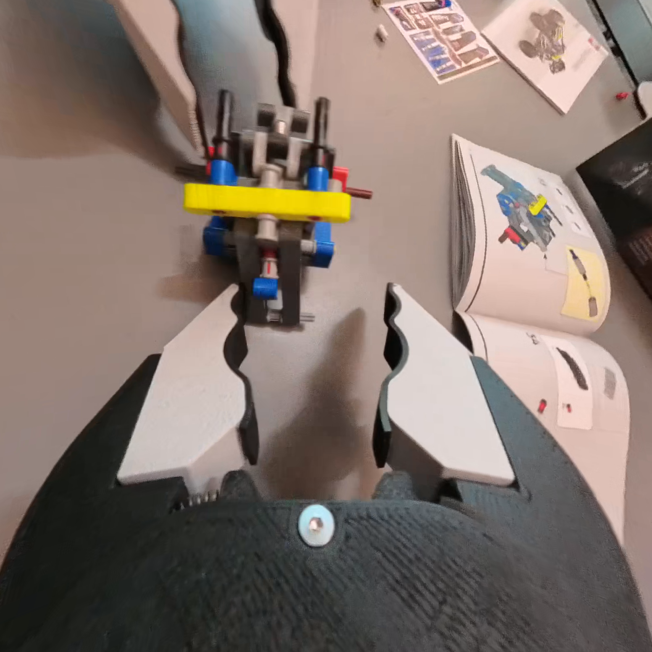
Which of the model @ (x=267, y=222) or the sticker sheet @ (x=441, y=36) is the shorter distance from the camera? The model.
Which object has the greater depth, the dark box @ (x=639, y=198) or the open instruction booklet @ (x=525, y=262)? The dark box.
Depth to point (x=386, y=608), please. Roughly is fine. 44 mm.
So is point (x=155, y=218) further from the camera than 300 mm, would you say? No.
